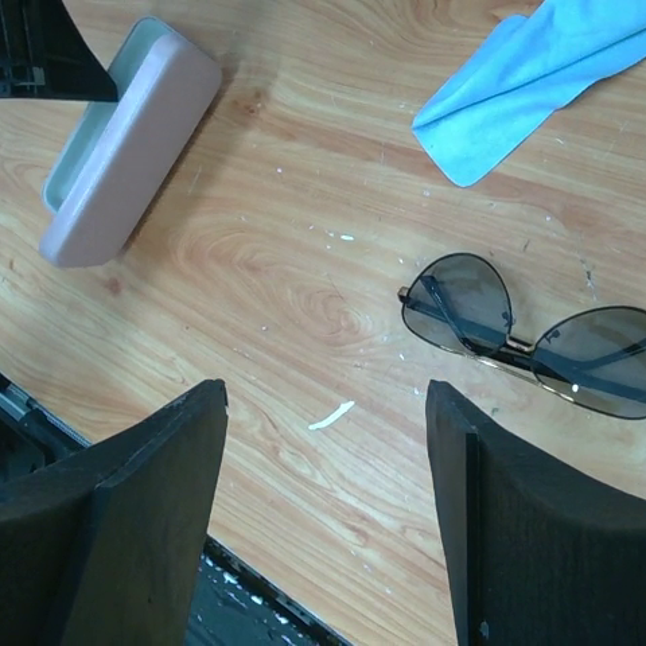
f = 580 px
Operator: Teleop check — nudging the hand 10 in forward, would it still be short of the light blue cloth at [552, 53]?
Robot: No.
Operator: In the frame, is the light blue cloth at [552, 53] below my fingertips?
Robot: No.
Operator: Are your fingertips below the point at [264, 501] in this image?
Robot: No.
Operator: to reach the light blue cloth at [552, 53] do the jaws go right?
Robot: Yes.
